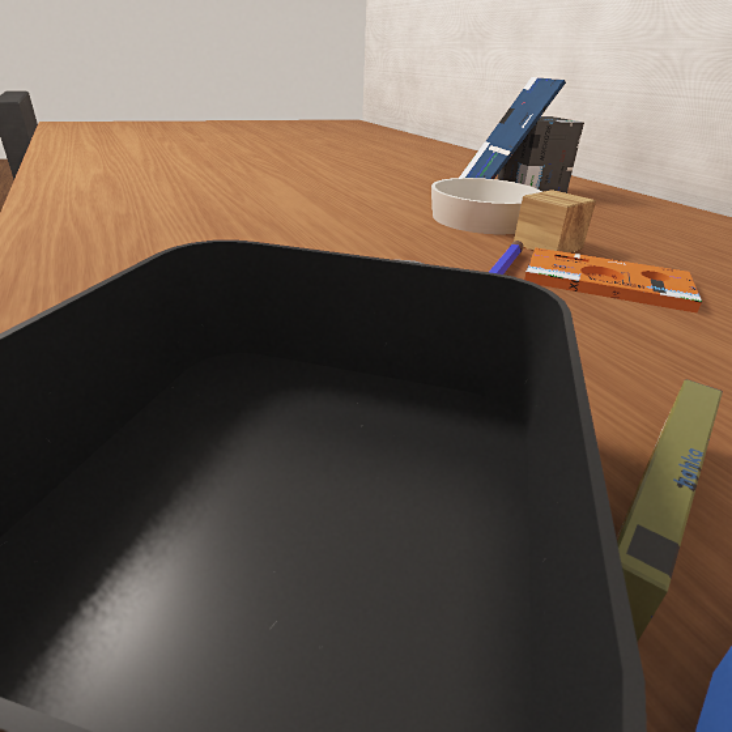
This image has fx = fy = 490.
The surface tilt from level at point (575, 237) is 90 degrees.
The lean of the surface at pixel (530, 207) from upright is 0 degrees.
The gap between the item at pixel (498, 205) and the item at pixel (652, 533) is 28.3 centimeters.
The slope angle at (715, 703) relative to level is 1 degree.
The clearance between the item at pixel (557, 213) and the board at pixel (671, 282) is 0.7 centimeters.
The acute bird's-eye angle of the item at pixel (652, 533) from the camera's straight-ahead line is 36 degrees.
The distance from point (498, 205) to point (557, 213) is 6.2 centimeters.
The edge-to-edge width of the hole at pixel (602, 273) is 3.0 centimeters.
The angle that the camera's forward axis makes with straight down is 58 degrees.
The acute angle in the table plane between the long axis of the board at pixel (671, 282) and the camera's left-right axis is 22 degrees.
